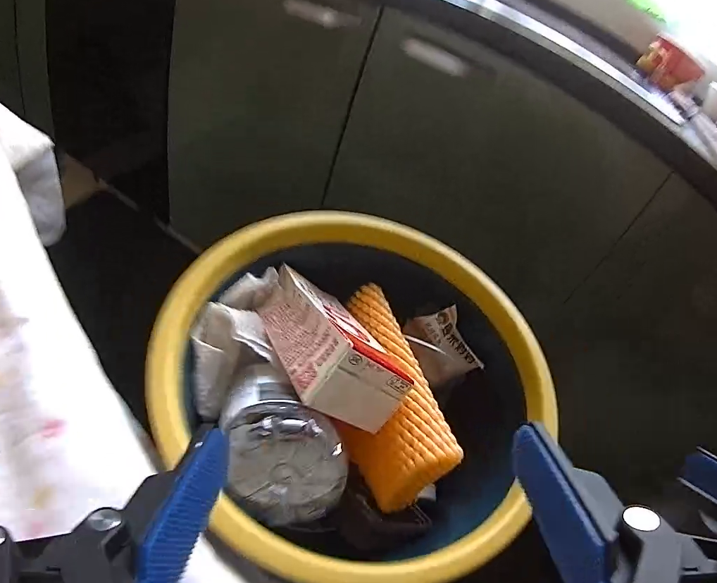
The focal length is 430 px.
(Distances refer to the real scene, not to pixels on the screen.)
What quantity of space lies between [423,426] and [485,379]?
8.4 centimetres

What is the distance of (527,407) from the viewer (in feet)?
0.781

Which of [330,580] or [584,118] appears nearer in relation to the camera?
[330,580]

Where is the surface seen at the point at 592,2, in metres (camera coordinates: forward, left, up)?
(0.696, -0.506, 0.648)

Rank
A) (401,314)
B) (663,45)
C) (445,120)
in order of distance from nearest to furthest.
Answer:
(401,314) < (445,120) < (663,45)

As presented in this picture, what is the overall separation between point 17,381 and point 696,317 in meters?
0.665

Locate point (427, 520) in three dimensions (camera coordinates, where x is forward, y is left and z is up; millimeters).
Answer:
(227, -40, -134)

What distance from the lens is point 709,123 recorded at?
47.5 centimetres

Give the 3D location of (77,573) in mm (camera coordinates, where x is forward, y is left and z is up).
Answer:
(51, 49, -47)

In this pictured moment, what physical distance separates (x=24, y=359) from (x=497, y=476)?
0.802 ft

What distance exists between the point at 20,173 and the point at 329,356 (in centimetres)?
36.6

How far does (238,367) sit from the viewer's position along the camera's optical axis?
232 millimetres

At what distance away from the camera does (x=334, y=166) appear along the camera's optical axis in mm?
636

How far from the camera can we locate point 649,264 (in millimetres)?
458

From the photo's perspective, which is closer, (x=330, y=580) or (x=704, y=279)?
(x=330, y=580)

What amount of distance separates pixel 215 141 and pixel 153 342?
627 millimetres

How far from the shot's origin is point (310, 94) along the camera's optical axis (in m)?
0.579

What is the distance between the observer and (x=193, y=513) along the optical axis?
0.085m

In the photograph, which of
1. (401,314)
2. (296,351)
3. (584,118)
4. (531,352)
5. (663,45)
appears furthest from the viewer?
(663,45)

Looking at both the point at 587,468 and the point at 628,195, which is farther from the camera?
the point at 587,468

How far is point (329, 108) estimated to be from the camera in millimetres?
579

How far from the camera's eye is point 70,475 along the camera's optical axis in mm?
111

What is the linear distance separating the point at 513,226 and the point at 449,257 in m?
0.302
